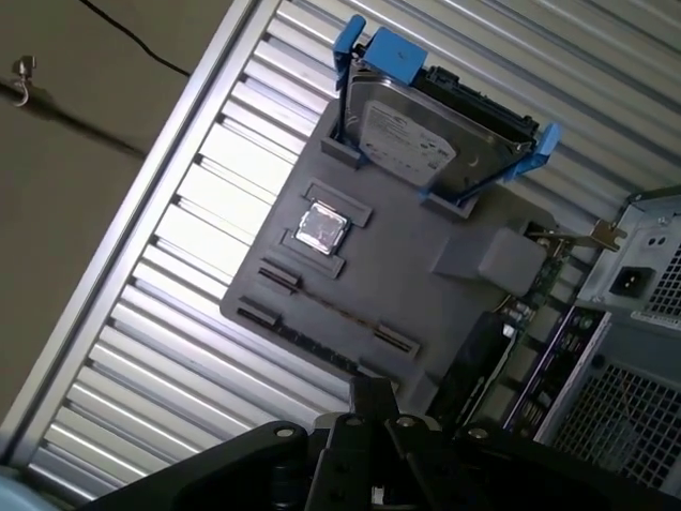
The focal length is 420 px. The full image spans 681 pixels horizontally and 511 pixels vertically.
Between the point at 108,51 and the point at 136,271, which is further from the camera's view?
the point at 108,51

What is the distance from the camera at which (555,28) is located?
359mm

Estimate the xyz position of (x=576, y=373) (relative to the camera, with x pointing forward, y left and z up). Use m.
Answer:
(0.302, -0.170, -0.085)

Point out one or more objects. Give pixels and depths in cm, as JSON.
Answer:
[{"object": "hard drive", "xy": [414, 134], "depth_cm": 24.7}, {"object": "ram", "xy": [300, 339], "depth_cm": 34.3}, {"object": "grey parts holder", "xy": [409, 283], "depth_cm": 35.1}, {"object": "processor chip", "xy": [321, 229], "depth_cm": 34.0}]

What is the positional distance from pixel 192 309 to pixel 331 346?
0.122 meters

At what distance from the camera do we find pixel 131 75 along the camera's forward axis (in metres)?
1.098

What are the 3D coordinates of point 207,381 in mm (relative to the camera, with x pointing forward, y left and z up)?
(358, 114, -108)

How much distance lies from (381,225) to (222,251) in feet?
0.446

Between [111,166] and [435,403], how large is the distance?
1063 mm

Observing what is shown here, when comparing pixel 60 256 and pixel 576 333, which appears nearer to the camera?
pixel 576 333

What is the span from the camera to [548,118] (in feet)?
1.178

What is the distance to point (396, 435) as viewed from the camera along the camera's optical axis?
0.349 feet

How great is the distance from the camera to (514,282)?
0.216m

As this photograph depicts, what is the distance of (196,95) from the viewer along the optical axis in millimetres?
356

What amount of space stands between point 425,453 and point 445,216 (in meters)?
0.269

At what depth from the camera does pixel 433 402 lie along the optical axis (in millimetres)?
319

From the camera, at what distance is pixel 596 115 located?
359 millimetres

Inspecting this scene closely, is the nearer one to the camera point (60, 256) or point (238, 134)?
point (238, 134)
